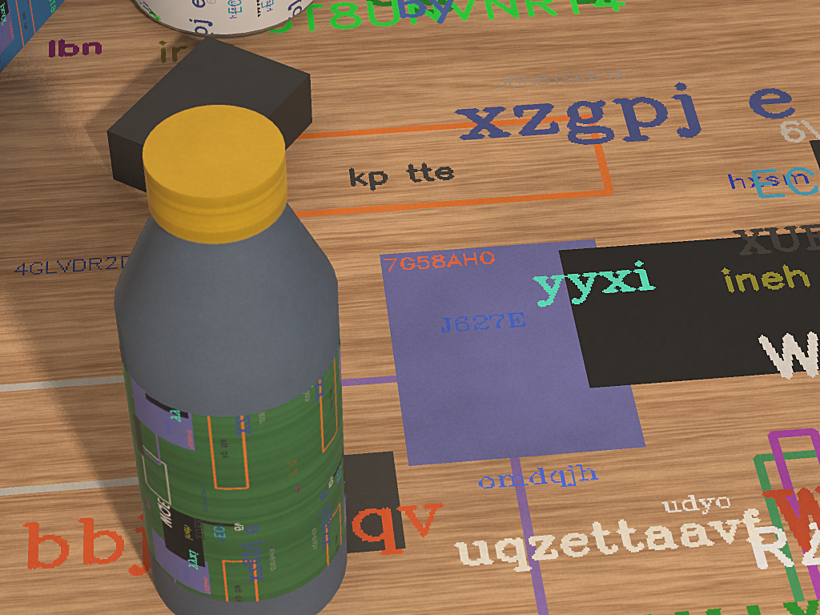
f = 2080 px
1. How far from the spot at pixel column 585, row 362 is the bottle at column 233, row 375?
16.0 cm.
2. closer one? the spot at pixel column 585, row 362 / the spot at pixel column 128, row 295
The spot at pixel column 128, row 295.
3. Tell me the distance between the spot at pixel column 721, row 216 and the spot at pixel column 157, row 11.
20.0 cm.
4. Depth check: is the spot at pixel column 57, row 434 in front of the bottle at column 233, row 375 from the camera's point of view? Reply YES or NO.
NO.
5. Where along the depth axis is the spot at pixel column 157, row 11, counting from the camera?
68.5 cm.
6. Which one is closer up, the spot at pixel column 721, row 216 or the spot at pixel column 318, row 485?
The spot at pixel column 318, row 485.
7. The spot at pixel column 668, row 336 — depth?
59.1 cm.
